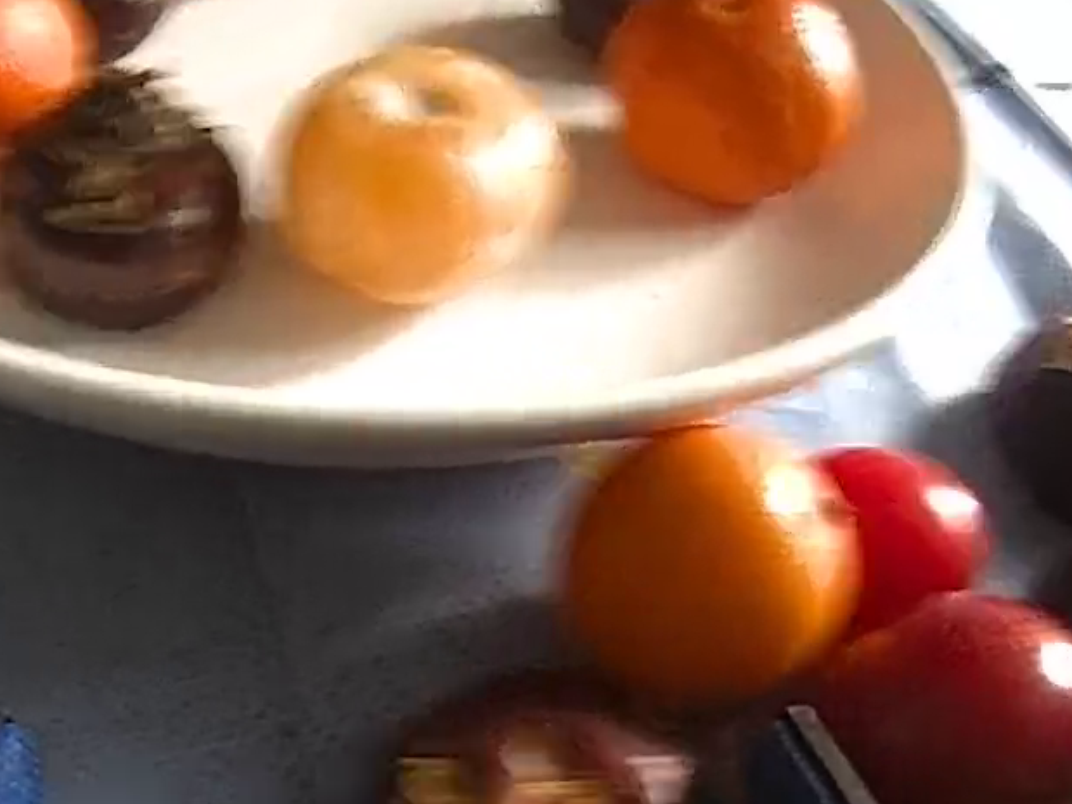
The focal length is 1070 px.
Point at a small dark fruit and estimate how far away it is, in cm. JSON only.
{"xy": [120, 200], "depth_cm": 14.4}
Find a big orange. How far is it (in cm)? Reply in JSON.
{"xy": [707, 591], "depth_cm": 11.4}
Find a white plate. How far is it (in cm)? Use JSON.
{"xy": [658, 309], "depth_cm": 17.3}
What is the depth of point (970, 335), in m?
0.194
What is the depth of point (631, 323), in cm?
17.0
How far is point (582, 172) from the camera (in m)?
0.198
